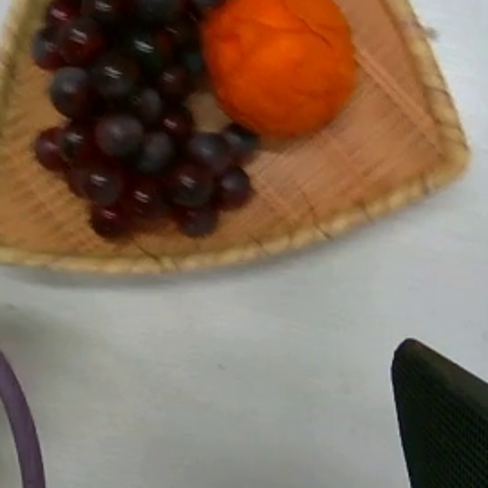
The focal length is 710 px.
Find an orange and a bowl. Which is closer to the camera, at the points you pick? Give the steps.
Orange: at (277, 56), depth: about 28.4 cm
Bowl: at (385, 158), depth: about 32.1 cm
Comparison: 28.4 < 32.1
Answer: orange
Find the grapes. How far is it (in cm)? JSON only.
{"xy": [129, 64], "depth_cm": 28.0}
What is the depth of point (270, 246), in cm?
32.0
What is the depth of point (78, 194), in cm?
29.8
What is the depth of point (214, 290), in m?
0.361
